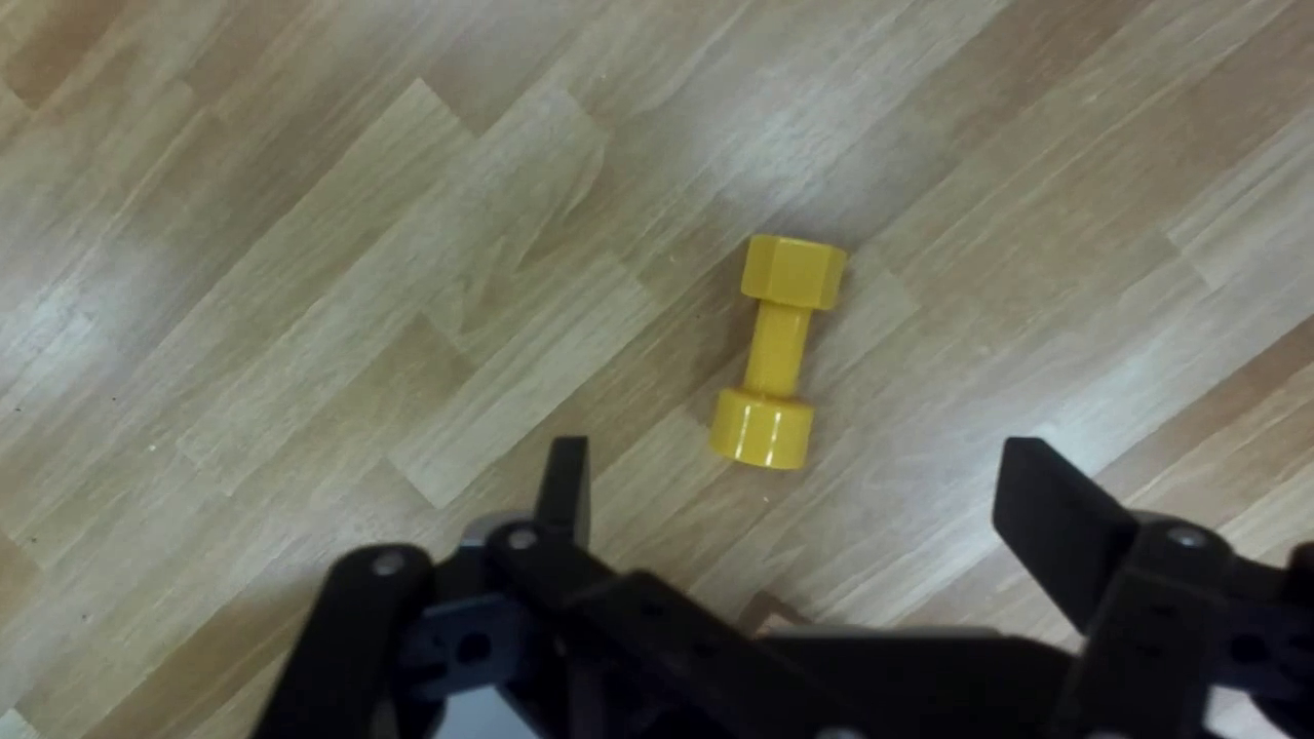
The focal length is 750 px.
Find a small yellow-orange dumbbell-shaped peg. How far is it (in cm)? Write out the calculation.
Position in the image: (796, 268)
Edges: (754, 464), (799, 240)
Apparent size = √((799 - 754)² + (464 - 240)²) = 228 px
Real size ≈ 6.7 cm
Depth = focal length × real size / apparent size = 750 × 6.7 / 228 = 22.0 cm
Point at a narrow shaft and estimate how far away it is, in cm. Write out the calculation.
Position in the image: (782, 319)
Edges: (768, 395), (786, 305)
Apparent size = √((786 - 768)² + (395 - 305)²) = 92 px
Real size ≈ 2.8 cm
Depth = focal length × real size / apparent size = 750 × 2.8 / 92 = 22.8 cm
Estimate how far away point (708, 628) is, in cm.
8.8
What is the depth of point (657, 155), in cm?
24.0
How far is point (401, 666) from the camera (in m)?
0.095
